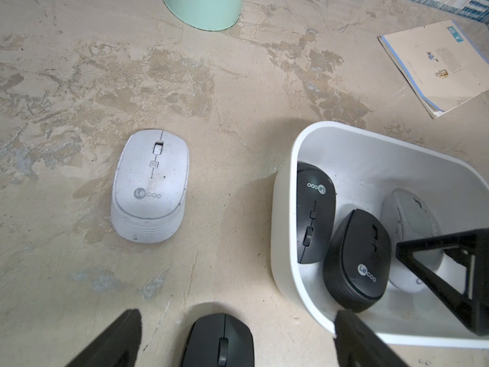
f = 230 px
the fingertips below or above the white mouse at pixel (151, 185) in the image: below
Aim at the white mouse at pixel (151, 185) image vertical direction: up
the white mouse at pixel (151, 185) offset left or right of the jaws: left: 7.0 cm
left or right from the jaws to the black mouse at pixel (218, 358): left
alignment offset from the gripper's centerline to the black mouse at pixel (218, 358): left: 1.6 cm and down: 8.5 cm
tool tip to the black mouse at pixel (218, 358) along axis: 3.3 cm
